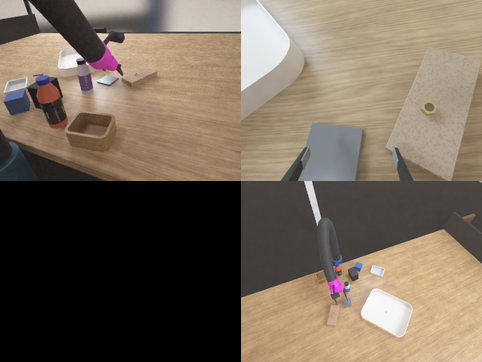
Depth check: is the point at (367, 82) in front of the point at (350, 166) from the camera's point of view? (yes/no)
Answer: no
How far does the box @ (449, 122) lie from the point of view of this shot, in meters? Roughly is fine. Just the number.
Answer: 0.13
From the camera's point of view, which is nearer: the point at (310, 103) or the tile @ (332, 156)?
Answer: tile @ (332, 156)
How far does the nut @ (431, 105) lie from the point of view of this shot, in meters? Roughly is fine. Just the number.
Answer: 0.14
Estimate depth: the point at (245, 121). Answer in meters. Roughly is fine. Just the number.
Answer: 0.19
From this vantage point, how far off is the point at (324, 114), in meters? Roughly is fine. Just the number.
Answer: 0.18
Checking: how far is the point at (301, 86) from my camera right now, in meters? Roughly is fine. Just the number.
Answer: 0.20
